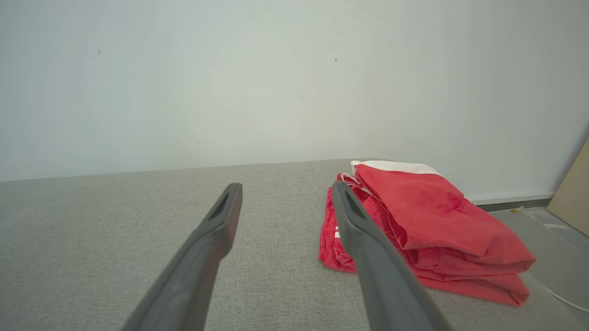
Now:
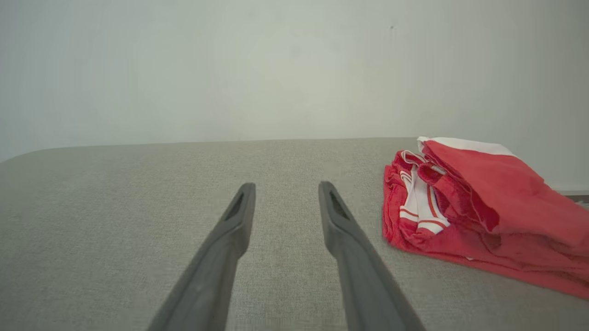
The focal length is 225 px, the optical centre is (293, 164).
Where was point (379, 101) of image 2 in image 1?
[331, 125]
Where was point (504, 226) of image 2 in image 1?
[412, 243]
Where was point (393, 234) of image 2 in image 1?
[326, 255]
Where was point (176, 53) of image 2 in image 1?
[129, 82]
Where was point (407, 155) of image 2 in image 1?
[345, 177]
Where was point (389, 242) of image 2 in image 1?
[323, 262]
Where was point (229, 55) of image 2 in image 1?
[184, 84]
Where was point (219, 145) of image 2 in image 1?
[171, 174]
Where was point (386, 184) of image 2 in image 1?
[327, 205]
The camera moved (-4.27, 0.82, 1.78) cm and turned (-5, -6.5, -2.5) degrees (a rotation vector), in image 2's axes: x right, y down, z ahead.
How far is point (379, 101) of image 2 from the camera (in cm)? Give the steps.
Same point in image 1: (331, 125)
Lens distortion: small
Corrected for the turn = (331, 125) rotated by (5, 6.5, 2.5) degrees = (361, 105)
Parallax in x = 361 - 379 = -18 px
Pixels from centre = 361 - 293 = 68 px
Depth = (focal length · move right - pixels from centre · move ahead) / parallax = (225 · (-4.27) - 68 · 1.78) / (-18) = (-960.75 - 121.04) / (-18) = -1081.79 / (-18) = 60.1 cm
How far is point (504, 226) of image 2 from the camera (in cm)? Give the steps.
Same point in image 1: (412, 243)
Lens distortion: too large to triangulate
Depth by eye ≈ 17.4 cm
